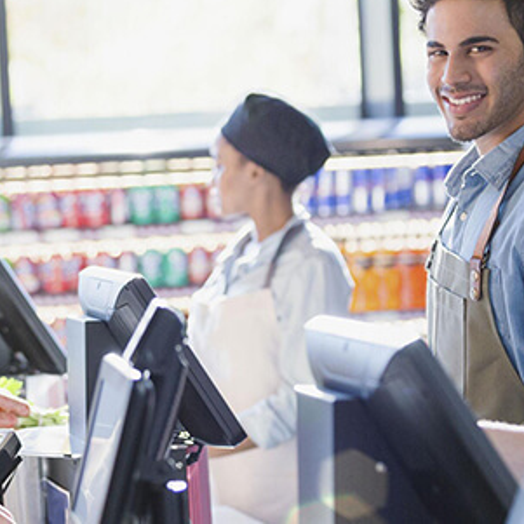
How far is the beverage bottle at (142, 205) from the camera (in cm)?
618.0
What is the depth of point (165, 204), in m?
6.199
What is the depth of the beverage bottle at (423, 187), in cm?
634.4
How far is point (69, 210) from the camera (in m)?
6.160
